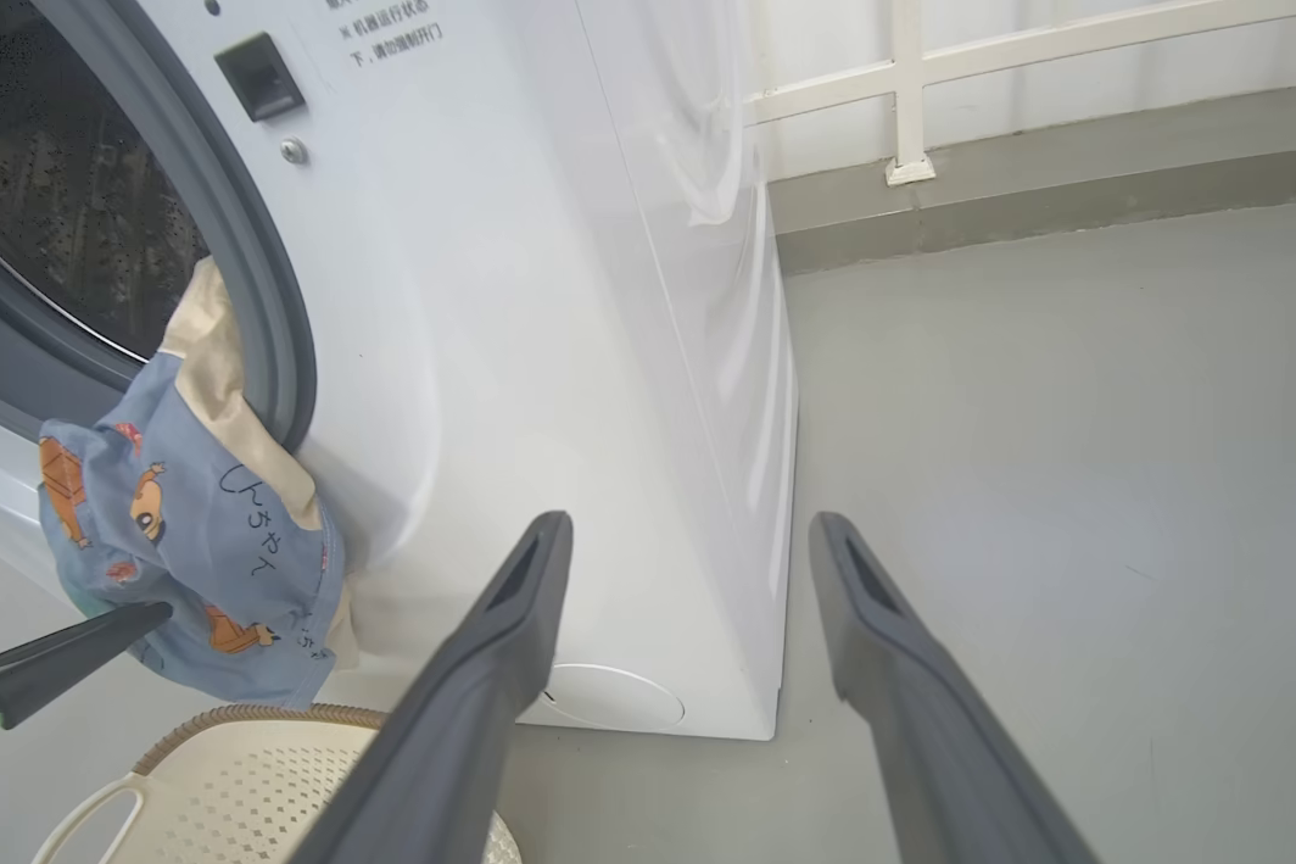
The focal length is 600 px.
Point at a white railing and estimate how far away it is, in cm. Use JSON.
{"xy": [901, 106], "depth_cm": 83.5}
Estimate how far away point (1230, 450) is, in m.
0.50
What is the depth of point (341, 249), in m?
0.22
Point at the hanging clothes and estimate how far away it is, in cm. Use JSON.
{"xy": [183, 518], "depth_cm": 26.4}
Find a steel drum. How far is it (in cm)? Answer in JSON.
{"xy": [51, 177], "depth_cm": 44.5}
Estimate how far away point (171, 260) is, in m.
0.52
